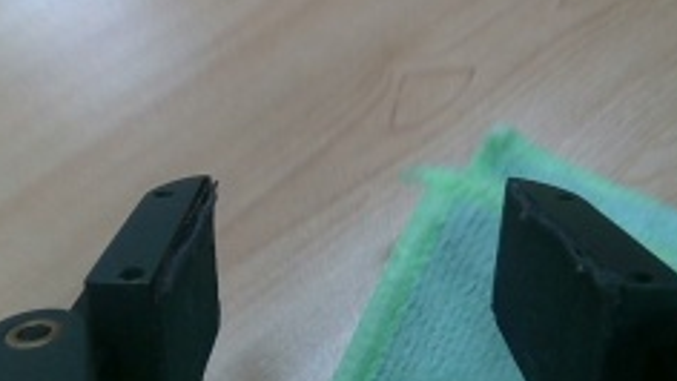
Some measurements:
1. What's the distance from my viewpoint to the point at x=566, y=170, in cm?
Maybe 15.8 cm.
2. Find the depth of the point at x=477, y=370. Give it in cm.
The point at x=477, y=370 sits about 13.1 cm away.
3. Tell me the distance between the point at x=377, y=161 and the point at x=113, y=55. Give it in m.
Approximately 0.085 m.
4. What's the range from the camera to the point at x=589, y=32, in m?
0.184 m, roughly.
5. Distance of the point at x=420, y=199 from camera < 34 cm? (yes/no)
Yes
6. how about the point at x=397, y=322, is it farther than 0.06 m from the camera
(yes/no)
Yes
